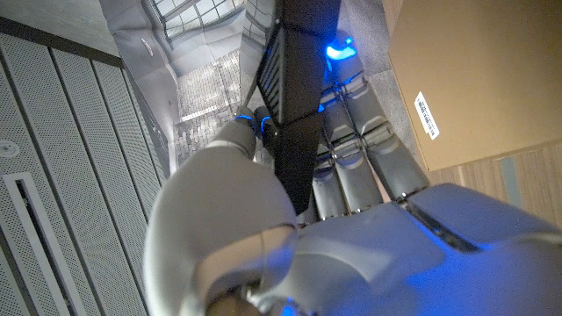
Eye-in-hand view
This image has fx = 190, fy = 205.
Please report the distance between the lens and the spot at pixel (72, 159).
about 108.8 centimeters
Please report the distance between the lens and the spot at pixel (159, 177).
about 157.6 centimeters
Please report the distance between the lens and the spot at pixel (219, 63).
about 62.0 centimeters
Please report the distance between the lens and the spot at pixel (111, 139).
about 131.1 centimeters
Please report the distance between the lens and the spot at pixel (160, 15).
about 63.7 centimeters
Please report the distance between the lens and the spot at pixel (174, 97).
about 68.3 centimeters
